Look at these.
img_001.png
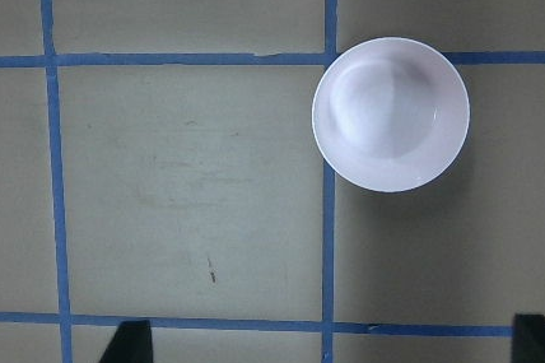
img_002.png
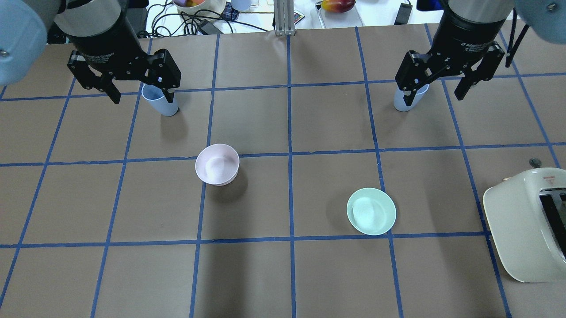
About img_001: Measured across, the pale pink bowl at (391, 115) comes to 11.9 centimetres.
